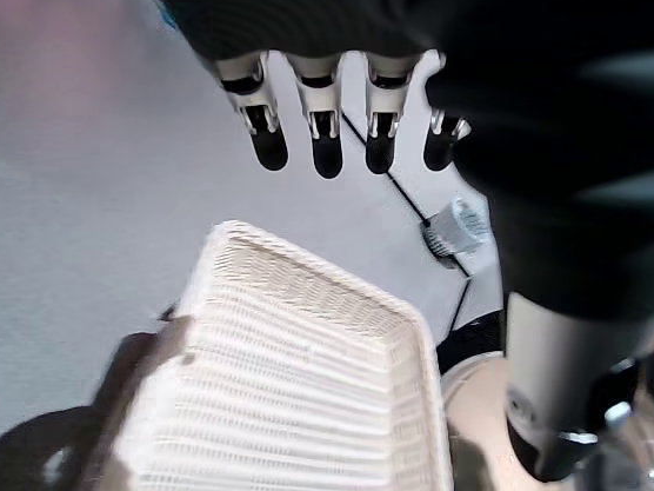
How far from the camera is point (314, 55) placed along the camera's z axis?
0.08 meters

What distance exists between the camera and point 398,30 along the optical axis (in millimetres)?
67

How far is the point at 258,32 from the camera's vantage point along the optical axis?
3.03 inches

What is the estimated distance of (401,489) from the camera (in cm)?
39.9

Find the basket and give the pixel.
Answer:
[289,377]

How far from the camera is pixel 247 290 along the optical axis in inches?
16.19

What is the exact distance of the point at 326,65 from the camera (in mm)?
109

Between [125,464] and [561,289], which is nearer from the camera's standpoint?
[561,289]

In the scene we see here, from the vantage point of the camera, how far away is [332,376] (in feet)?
1.42

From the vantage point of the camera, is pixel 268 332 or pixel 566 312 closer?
pixel 566 312

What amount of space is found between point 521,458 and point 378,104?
5.12 inches

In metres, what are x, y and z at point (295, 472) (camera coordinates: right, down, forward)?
(-0.031, 0.223, 0.348)

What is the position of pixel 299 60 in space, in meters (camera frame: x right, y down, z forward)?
(-0.007, -0.047, 0.097)

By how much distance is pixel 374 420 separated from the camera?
0.44 m

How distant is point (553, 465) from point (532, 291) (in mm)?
51

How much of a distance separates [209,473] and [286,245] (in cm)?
22.4

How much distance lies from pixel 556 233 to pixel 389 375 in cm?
47.1

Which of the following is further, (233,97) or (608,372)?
(233,97)
